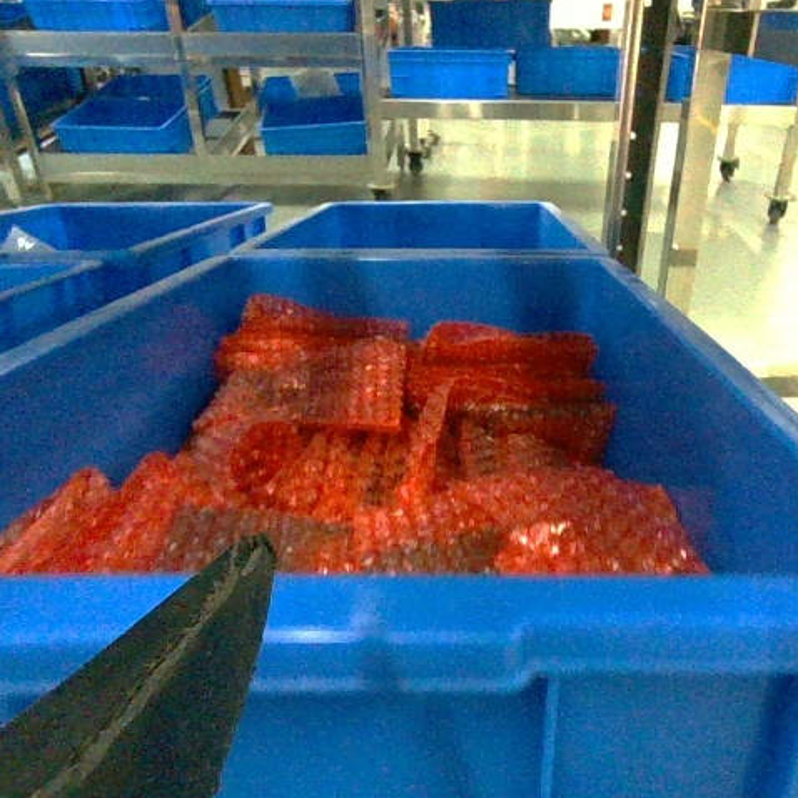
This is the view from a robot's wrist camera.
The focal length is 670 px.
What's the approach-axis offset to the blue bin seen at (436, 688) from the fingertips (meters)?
0.020 m
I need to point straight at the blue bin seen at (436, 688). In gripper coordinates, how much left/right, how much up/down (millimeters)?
left 18 mm / down 55 mm
